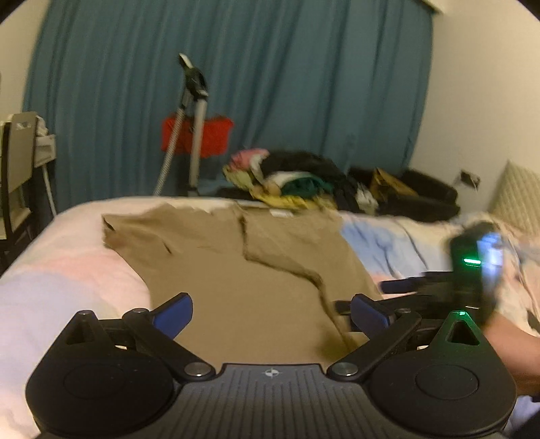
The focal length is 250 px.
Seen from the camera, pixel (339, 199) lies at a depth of 1.302m.
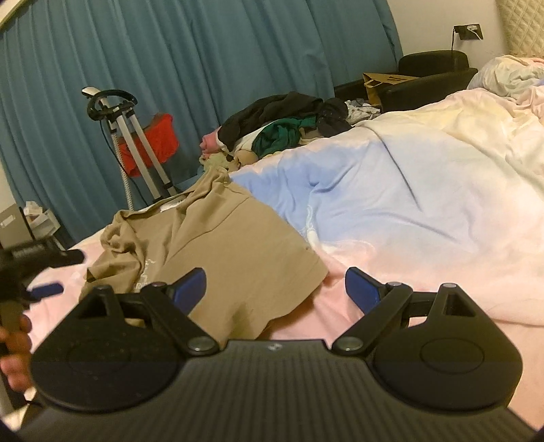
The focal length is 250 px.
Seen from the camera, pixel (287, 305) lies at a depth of 0.184m.
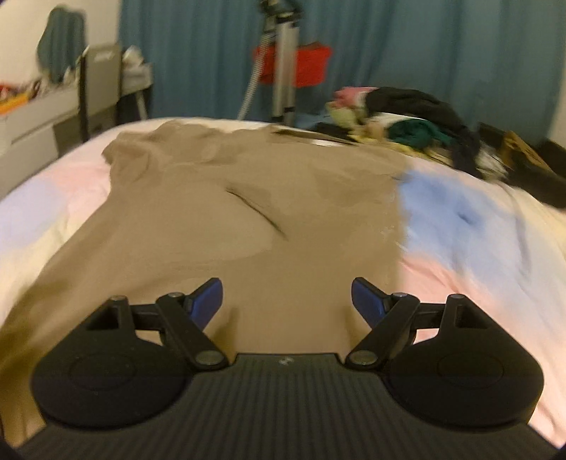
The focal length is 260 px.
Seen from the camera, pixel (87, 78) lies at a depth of 0.809m.
